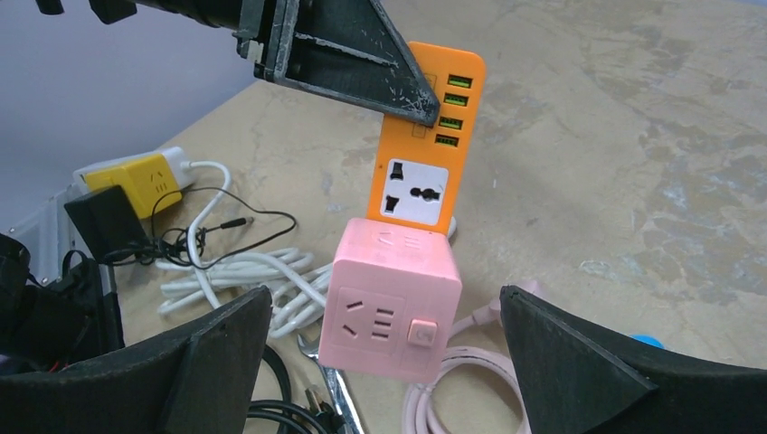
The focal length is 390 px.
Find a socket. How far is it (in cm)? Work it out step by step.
Pixel: (416, 181)
Edges: (384, 186), (442, 198)
Size in the image = √((442 - 384)² + (198 - 186)²) = 59 px
Real size ≈ 3.3 cm
Distance from the camera = focal length · real size / size in the image = 390 · 3.3 / 59 = 21.8 cm
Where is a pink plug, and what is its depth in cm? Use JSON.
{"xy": [395, 280], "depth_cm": 17.1}
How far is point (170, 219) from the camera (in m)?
0.476
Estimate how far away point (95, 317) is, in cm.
40.1
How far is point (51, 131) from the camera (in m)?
0.531
